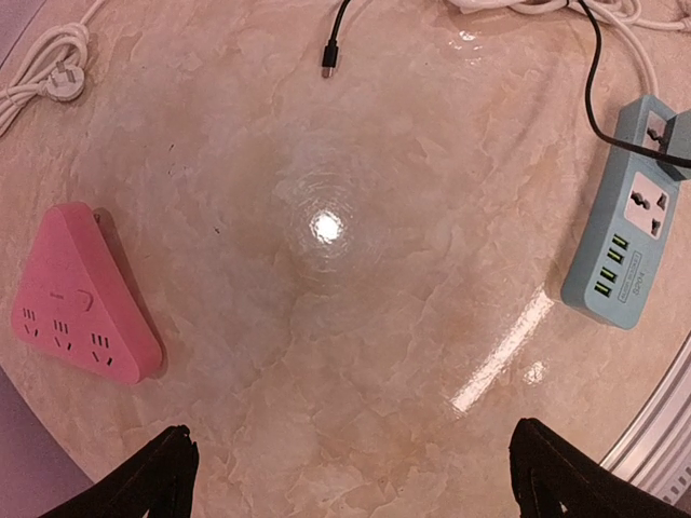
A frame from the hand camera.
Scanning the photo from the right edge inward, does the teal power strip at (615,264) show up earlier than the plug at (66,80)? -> yes
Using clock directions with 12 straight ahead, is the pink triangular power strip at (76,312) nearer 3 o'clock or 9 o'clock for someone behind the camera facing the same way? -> 9 o'clock
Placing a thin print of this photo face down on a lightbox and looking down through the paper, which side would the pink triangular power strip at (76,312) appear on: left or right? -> right
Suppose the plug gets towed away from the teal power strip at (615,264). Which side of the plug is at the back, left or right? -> right
